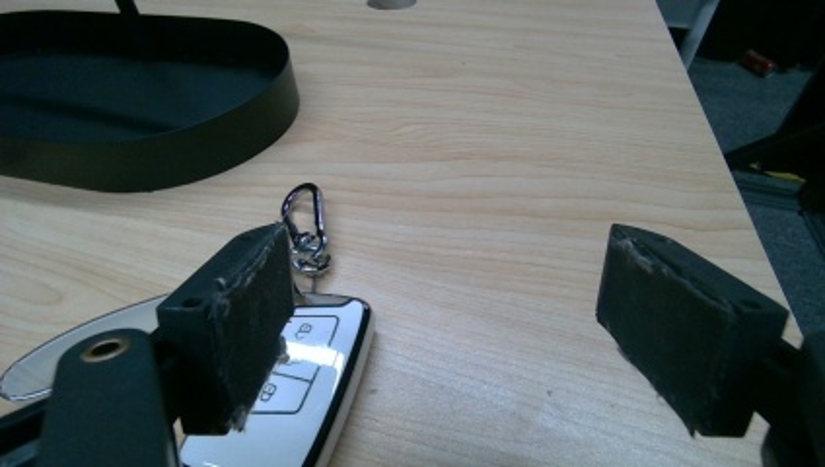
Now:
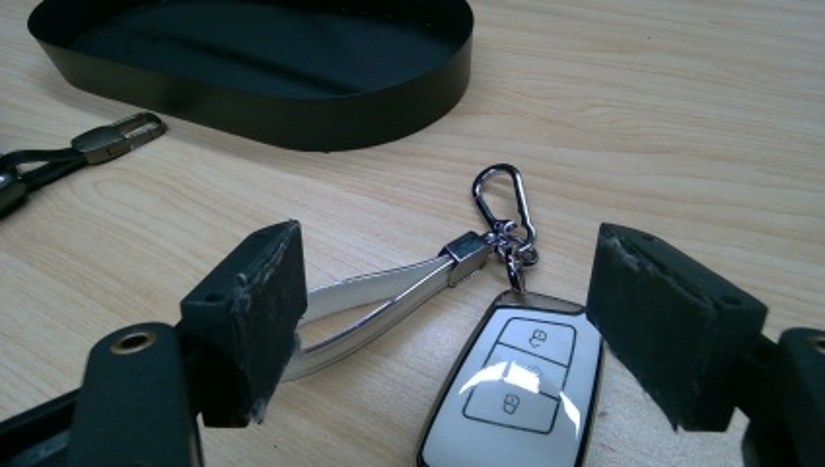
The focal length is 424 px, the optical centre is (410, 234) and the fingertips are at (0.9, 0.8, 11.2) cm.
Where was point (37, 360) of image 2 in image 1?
out of view
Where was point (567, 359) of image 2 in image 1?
[325, 345]
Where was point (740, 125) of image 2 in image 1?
[526, 129]
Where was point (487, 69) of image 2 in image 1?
[316, 101]
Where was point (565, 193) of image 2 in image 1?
[368, 203]
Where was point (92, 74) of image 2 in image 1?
out of view
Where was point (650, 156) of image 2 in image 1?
[448, 163]
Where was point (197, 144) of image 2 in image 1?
[11, 198]
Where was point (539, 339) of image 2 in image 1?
[305, 332]
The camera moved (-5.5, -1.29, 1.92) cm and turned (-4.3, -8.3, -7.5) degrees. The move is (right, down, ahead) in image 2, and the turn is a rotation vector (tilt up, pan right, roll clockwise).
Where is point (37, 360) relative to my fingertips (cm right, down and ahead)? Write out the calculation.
In image 1: out of view, so can't triangulate
Depth ≈ 14.4 cm
Right of the camera = (x − centre x) × depth / focal length = (37 − 410) × 14.4 / 424 = -12.7 cm
Down from the camera = (y − centre y) × depth / focal length = (360 − 234) × 14.4 / 424 = 4.3 cm
From the fingertips = (right, down, depth) − fingertips = (-12.7, 4.3, 14.4) − (0.9, 0.8, 11.2) = (-13.6, 3.5, 3.2) cm
Between the fingers? no
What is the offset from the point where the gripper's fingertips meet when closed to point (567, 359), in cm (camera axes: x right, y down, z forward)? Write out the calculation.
In image 1: (325, 345)
Lens distortion: small
Without the rotation = (325, 345) rotated by (4.3, 8.3, 7.5) degrees = (377, 302)
Disparity in x = 377 − 567 = -190 px
Pixels from centre = 377 − 410 = -33 px
Depth = (focal length × move right − pixels from centre × move ahead) / disparity = (424 × (-5.5) − (-33) × 1.92) / (-190) = (-2332 − (-63.36)) / (-190) = -2268.64 / (-190) = 11.9 cm
Right of the camera = (x − centre x) × depth / focal length = (567 − 410) × 11.9 / 424 = 4.4 cm
Down from the camera = (y − centre y) × depth / focal length = (359 − 234) × 11.9 / 424 = 3.5 cm
From the fingertips = (right, down, depth) − fingertips = (4.4, 3.5, 11.9) − (0.9, 0.8, 11.2) = (3.5, 2.7, 0.7) cm
Between the fingers? no
